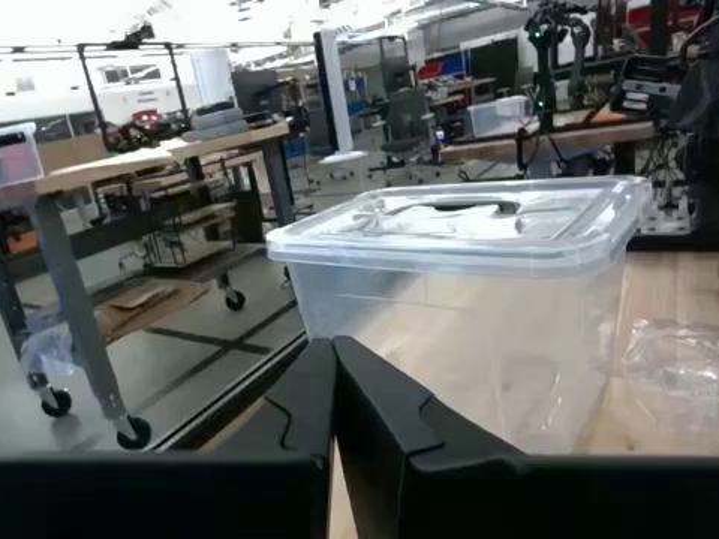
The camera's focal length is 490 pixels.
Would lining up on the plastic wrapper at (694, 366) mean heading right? Yes
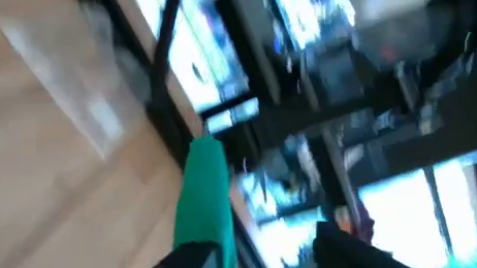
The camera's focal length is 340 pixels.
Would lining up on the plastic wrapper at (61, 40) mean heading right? No
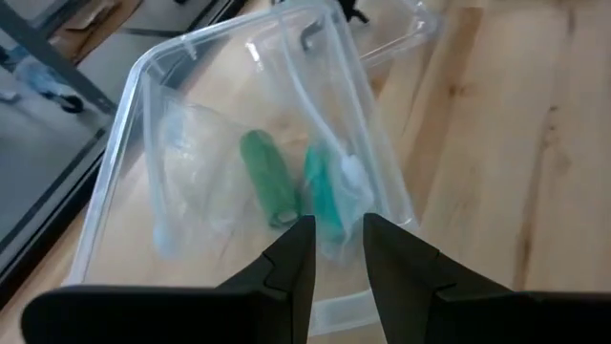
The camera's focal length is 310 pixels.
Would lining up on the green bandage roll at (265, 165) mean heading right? No
